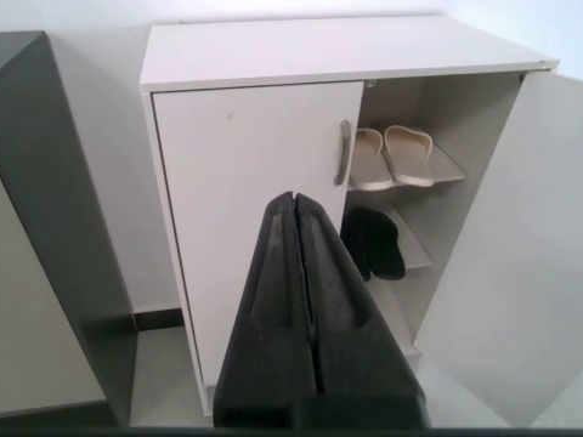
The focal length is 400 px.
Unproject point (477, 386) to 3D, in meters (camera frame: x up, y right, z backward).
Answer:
(-0.317, 0.350, -0.769)

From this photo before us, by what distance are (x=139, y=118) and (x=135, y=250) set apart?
0.306 m

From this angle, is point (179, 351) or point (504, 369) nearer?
point (504, 369)

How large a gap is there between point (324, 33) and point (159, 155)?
0.305 meters

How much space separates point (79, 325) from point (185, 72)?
1.422 feet

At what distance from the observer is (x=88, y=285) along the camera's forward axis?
65.9 centimetres

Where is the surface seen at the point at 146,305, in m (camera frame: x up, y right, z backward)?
(-0.214, -0.358, -0.954)

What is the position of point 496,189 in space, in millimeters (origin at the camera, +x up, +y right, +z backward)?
(43, 305, -618)

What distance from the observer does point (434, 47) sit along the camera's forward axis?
53.6 centimetres

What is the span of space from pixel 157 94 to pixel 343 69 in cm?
20.7

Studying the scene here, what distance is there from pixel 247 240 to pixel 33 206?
27.9 cm

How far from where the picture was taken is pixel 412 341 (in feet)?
2.858

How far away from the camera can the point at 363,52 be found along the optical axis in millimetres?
506

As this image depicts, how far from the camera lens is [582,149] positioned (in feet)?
1.663

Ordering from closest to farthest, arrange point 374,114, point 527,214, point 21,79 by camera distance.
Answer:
point 21,79, point 527,214, point 374,114

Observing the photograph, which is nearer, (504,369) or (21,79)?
(21,79)

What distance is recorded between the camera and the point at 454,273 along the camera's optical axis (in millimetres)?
729

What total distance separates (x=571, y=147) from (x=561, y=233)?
0.385 ft

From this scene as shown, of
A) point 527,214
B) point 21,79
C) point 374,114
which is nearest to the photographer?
point 21,79

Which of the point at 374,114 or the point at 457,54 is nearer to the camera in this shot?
the point at 457,54

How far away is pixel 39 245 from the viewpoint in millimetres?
491

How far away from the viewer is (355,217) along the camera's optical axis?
2.738 feet

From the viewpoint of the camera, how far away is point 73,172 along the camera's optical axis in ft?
2.077
